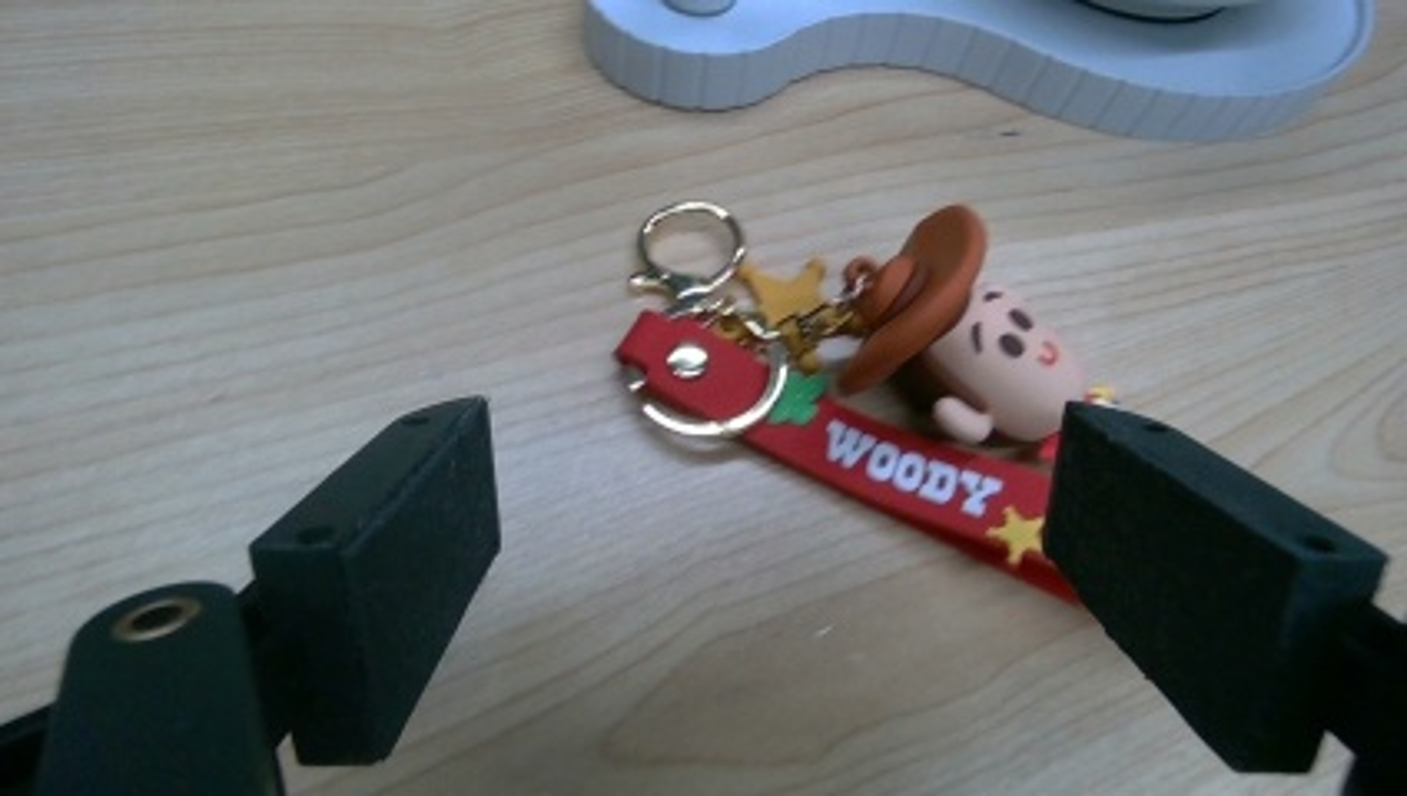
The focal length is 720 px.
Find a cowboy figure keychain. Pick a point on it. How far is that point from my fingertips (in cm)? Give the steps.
Where the fingertips would meet: pixel (765, 446), depth ≈ 11.4 cm
Cowboy figure keychain: pixel (721, 359), depth ≈ 14.0 cm
Ahead = object depth − fingertip depth = 14.0 − 11.4 = 2.6 cm
Right of the fingertips ≈ -0.6 cm
Down from the fingertips ≈ -1.5 cm
Distance = √(ahead² + right² + down²) = √(2.6² + (-0.6)² + (-1.5)²) = 3.1 cm
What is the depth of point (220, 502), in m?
0.12
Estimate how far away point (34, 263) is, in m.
0.14
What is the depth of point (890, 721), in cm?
11.7
